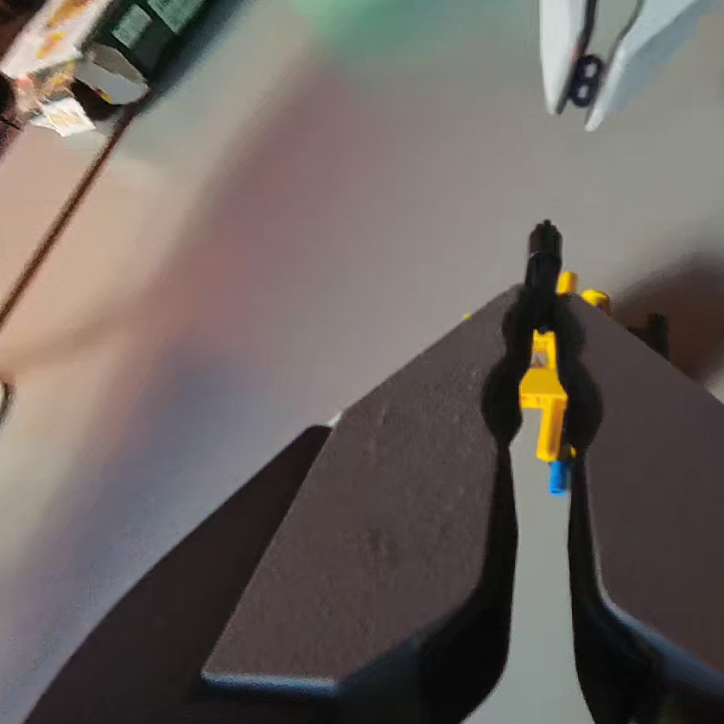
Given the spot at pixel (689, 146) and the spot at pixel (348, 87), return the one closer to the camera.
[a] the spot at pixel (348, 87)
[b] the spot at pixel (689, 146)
[b]
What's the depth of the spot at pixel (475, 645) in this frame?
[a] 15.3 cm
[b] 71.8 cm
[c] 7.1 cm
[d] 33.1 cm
[c]
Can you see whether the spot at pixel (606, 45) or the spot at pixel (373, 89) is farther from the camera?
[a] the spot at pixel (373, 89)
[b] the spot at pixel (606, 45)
[a]
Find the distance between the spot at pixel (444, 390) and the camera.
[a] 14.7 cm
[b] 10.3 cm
[b]
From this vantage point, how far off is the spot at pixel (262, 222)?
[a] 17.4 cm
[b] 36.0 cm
[b]
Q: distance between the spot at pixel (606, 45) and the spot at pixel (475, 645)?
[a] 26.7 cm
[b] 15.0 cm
[a]
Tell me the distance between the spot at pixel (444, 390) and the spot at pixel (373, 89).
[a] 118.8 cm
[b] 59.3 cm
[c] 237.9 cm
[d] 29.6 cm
[d]
